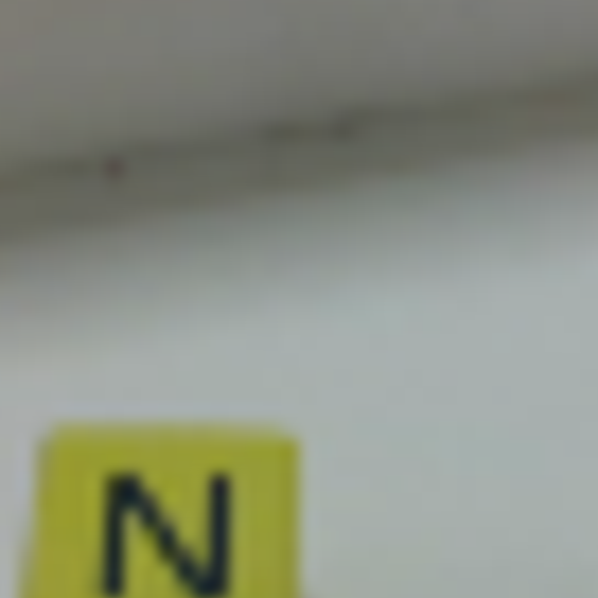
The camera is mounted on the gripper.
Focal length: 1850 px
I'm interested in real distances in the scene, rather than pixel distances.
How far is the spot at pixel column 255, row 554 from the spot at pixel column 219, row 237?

9.9 cm.

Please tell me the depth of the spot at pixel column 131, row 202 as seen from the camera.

32.7 cm.

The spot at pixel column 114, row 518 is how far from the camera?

23.7 cm.

